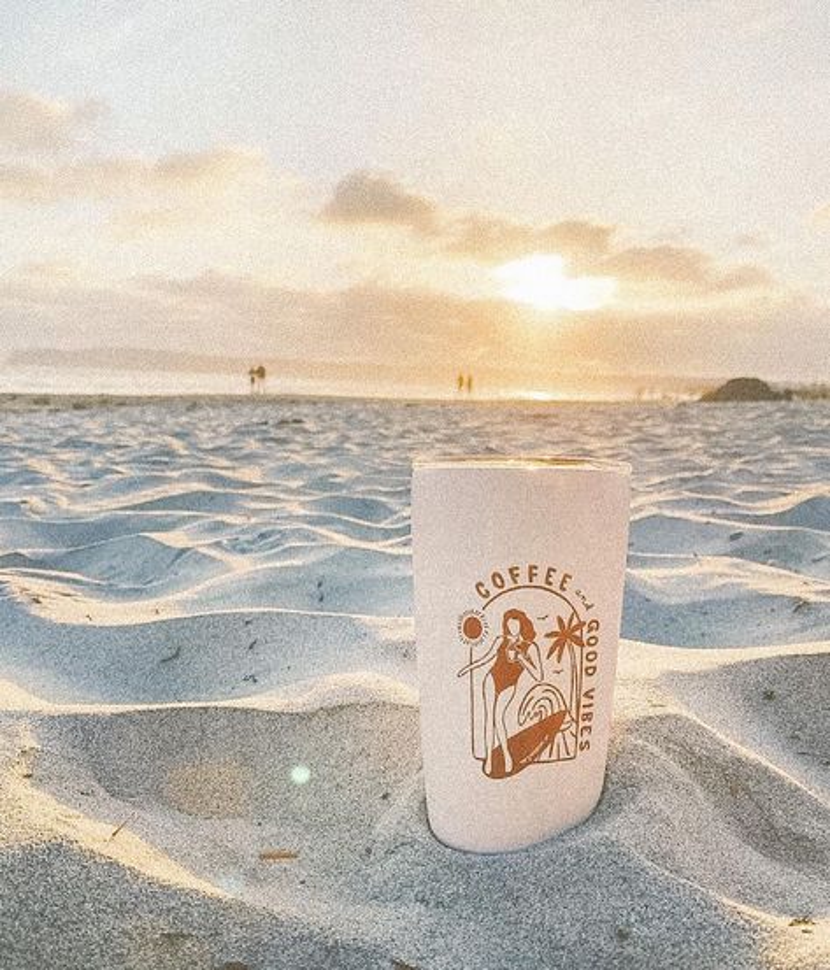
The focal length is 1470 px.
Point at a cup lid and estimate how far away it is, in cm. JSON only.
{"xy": [522, 462], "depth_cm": 59.3}
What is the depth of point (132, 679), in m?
0.88
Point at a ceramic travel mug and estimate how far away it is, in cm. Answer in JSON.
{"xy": [515, 639], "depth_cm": 57.5}
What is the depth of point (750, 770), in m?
0.69
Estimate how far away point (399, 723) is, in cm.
73.2
